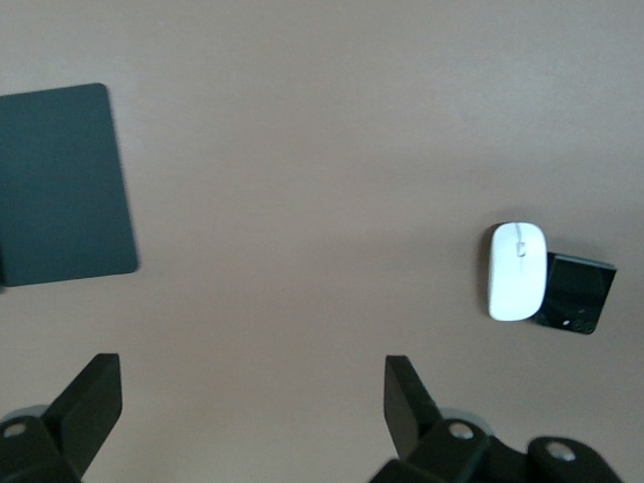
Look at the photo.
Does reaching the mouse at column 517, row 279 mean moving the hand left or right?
right
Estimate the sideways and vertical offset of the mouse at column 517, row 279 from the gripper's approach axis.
265 mm right and 41 mm down
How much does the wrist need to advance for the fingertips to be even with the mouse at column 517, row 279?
315 mm
